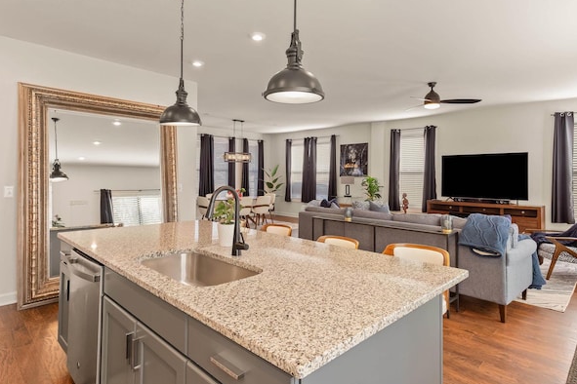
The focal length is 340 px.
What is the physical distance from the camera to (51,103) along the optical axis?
358 centimetres

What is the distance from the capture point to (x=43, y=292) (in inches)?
138

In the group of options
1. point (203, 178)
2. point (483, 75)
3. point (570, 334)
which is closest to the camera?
point (570, 334)

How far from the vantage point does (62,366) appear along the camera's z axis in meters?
2.40

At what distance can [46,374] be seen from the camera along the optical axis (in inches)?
91.1

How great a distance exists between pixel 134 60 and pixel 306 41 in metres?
2.06

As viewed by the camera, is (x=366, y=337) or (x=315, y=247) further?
(x=315, y=247)

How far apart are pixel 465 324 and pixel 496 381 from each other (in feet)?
2.96

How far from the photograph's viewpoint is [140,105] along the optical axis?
4.20 meters

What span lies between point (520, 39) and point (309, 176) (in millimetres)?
6998

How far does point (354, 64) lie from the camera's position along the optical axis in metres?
4.14

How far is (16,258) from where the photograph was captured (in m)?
3.47

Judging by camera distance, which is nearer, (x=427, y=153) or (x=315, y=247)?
(x=315, y=247)

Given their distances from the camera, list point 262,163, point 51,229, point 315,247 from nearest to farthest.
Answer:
1. point 315,247
2. point 51,229
3. point 262,163

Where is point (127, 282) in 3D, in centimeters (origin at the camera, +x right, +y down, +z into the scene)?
(-73, 41, 155)

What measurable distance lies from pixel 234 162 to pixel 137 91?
16.8 ft

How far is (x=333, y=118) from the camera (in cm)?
796

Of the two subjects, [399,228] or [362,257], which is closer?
[362,257]

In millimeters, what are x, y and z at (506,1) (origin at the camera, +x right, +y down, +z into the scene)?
(1731, -1517, 2632)

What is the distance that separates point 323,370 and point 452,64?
4.25 metres

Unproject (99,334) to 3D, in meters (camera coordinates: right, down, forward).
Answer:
(-0.98, 0.74, 1.77)

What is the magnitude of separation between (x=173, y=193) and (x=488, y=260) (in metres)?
3.70

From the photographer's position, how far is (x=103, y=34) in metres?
3.25
